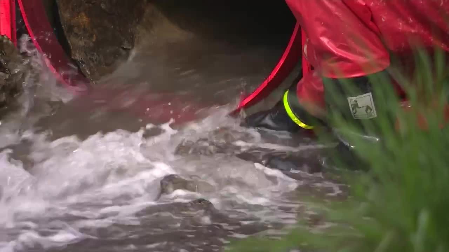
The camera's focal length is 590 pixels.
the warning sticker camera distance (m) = 1.46
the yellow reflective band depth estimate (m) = 1.95
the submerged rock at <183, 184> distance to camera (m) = 1.70
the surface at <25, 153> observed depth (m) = 1.95
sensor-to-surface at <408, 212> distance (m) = 0.97
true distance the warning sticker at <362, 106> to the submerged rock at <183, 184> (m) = 0.56
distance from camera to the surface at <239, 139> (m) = 2.00
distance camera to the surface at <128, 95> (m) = 2.34
